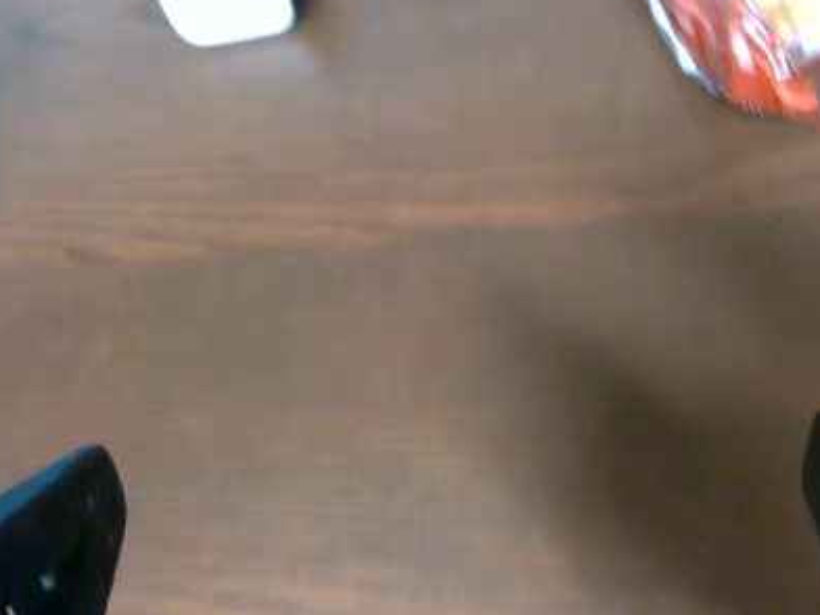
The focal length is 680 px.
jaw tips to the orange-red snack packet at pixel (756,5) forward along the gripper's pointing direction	287 millimetres
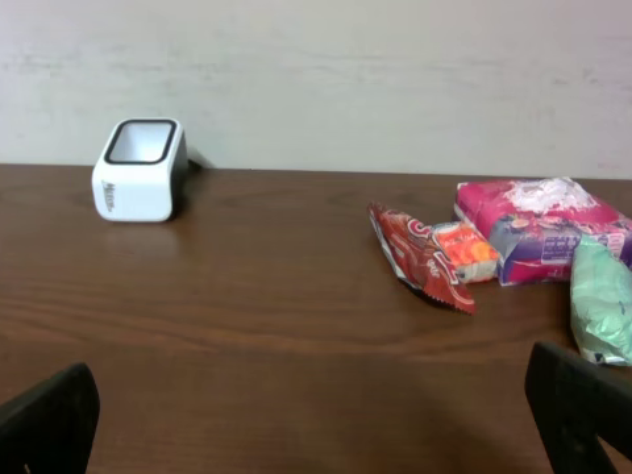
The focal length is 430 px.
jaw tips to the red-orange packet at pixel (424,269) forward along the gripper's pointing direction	247 millimetres
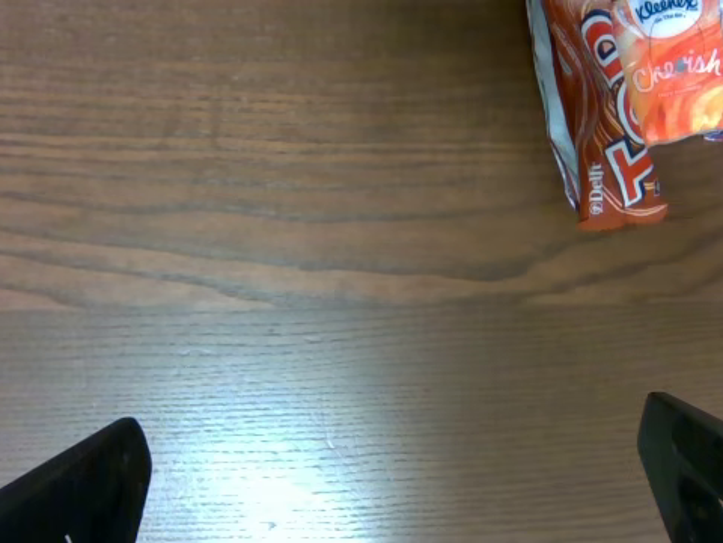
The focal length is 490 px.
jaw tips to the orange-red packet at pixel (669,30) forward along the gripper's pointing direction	190 millimetres
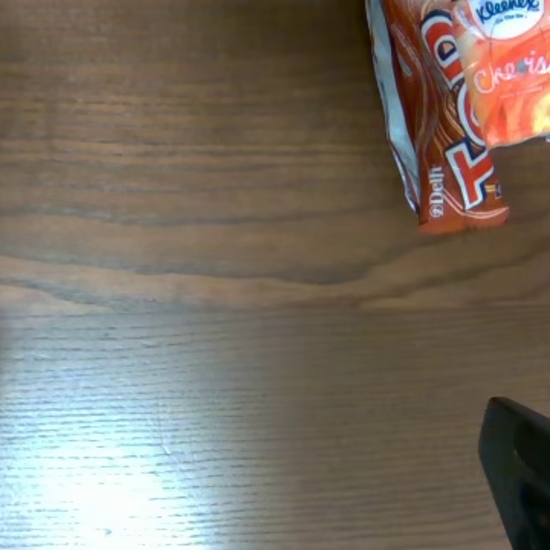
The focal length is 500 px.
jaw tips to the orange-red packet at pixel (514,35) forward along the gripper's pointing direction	190 millimetres
